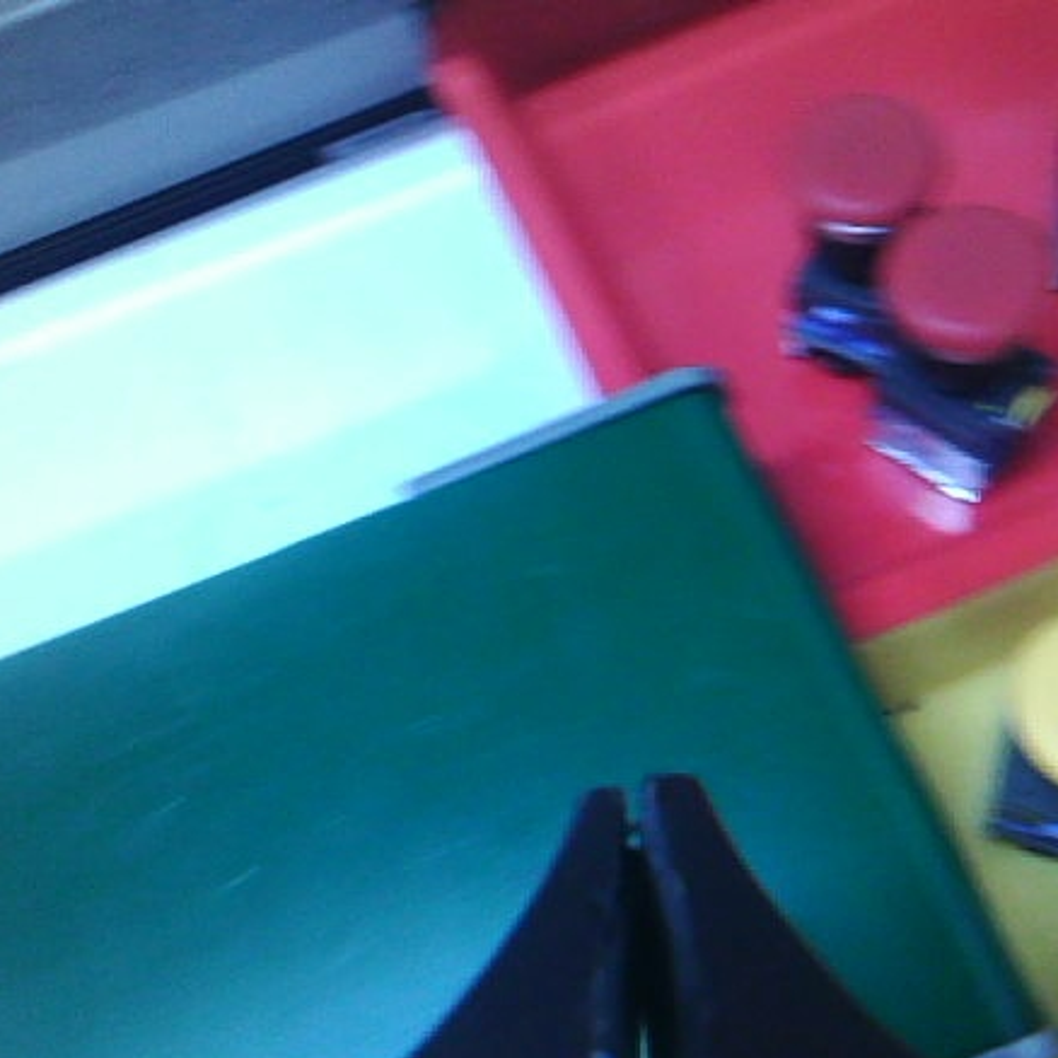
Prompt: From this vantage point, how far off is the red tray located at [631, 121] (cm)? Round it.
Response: Approximately 40 cm.

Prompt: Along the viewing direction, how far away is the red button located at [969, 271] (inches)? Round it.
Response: Looks like 11 in.

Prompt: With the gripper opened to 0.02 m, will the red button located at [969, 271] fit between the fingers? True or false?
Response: false

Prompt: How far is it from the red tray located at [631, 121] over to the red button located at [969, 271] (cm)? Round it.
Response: Around 17 cm, point to point.

